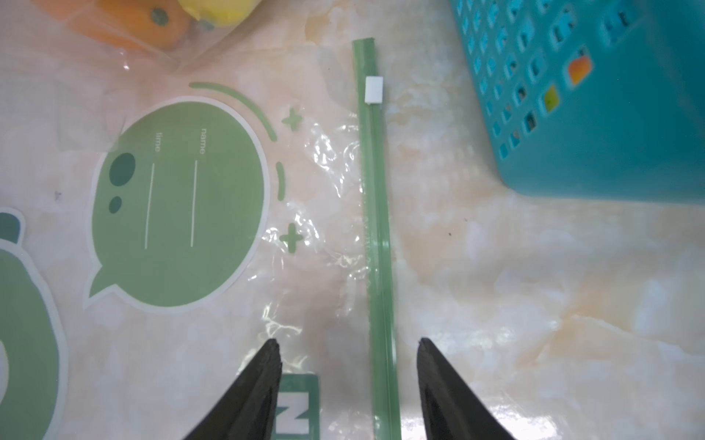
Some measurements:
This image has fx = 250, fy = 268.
The distance between the lens and the green zipper strip at (375, 228) is 0.126 m.
The extra depth of the spot at pixel (280, 421) over the basket at (610, 152) is 0.057 m.
Of the spot at pixel (109, 403) and the spot at pixel (551, 150), the camera is closer to the spot at pixel (551, 150).
Between the spot at pixel (409, 394) and the spot at pixel (457, 71), the greater distance from the camera belongs to the spot at pixel (457, 71).
The depth of the spot at pixel (350, 418) is 0.114 m.
